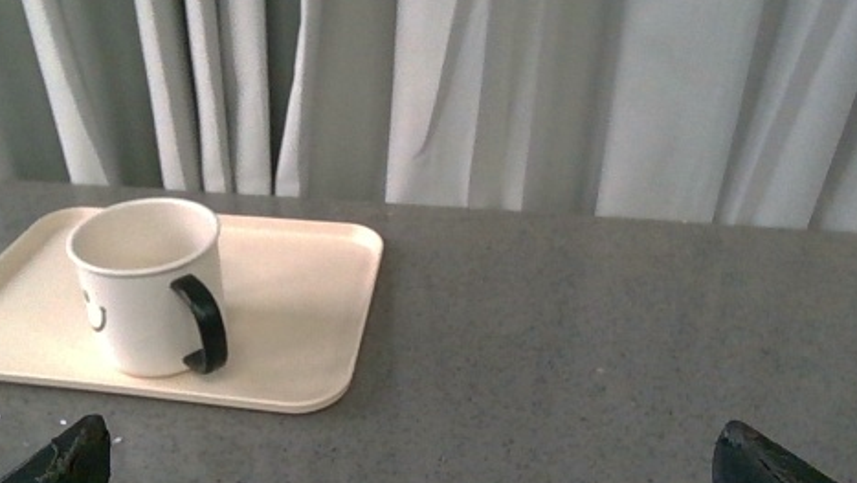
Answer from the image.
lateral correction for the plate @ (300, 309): left
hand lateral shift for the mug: 128 millimeters to the left
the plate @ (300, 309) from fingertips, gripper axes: 48 millimeters to the left / 220 millimeters down / 378 millimeters forward
